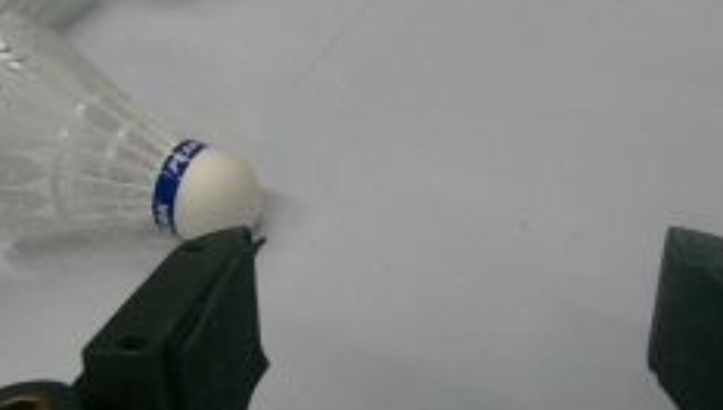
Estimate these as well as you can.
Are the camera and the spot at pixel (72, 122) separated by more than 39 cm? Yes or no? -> no
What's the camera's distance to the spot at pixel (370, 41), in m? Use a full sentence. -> The range from the camera to the spot at pixel (370, 41) is 0.249 m.
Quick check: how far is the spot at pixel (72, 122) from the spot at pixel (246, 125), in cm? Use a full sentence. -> In the real scene, the spot at pixel (72, 122) and the spot at pixel (246, 125) are separated by 6.4 cm, point to point.
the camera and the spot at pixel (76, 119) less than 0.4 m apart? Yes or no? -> yes
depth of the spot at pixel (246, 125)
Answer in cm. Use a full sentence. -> The z-distance from the camera to the spot at pixel (246, 125) is 22.6 cm.
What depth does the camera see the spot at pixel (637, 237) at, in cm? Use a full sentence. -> The range from the camera to the spot at pixel (637, 237) is 15.7 cm.
